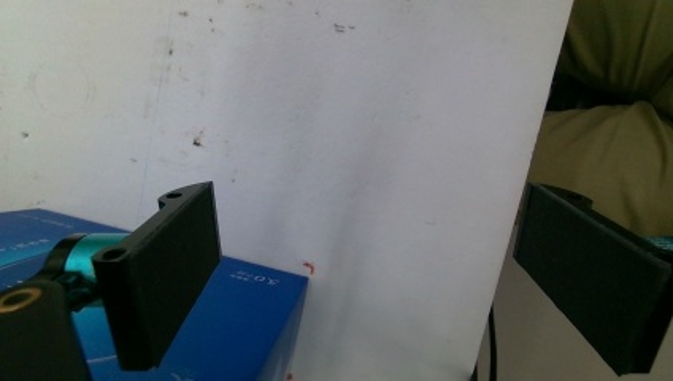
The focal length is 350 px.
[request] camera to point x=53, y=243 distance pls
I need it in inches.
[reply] Around 8.9 inches.
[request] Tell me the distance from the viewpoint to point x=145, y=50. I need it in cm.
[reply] It's 27.8 centimeters away.
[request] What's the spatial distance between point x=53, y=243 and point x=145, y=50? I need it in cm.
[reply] I get 16.2 centimeters.
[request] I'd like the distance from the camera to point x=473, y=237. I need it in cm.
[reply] Point x=473, y=237 sits about 26.4 centimeters away.
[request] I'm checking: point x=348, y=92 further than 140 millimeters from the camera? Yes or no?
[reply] yes
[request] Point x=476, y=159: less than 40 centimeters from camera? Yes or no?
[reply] yes
